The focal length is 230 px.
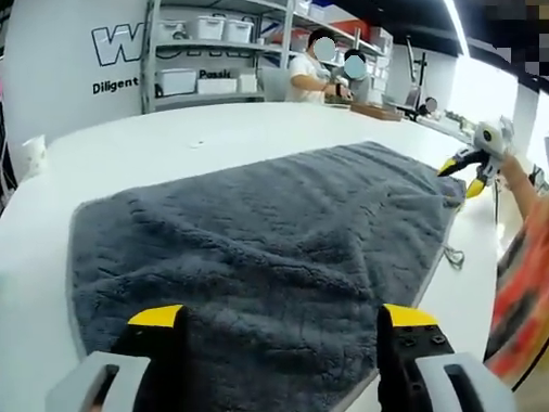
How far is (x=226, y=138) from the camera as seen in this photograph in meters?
0.533

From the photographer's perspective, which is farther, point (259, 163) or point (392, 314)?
point (259, 163)

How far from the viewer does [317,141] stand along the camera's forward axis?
0.572m

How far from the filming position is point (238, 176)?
34.8 centimetres

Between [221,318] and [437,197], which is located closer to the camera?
[221,318]

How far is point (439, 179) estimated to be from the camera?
44.4cm

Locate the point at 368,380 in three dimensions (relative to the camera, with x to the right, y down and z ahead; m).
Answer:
(0.062, 0.117, 0.112)

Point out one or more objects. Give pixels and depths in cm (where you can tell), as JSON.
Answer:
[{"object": "grey fluffy towel", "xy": [254, 241], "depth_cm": 22.5}, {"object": "white cup", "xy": [34, 154]}, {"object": "white table", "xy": [178, 138], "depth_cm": 52.2}]

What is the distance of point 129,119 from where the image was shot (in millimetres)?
768

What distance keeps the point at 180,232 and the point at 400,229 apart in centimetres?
26.0

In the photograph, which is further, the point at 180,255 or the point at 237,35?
the point at 237,35

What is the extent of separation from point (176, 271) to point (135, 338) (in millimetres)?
112

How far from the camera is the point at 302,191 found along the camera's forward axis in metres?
0.322

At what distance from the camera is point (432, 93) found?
413.5 cm

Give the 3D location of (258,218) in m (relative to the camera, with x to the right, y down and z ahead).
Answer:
(-0.018, 0.014, 0.259)

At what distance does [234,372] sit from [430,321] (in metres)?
0.114

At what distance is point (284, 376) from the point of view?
0.376ft

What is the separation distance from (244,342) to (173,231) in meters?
0.138
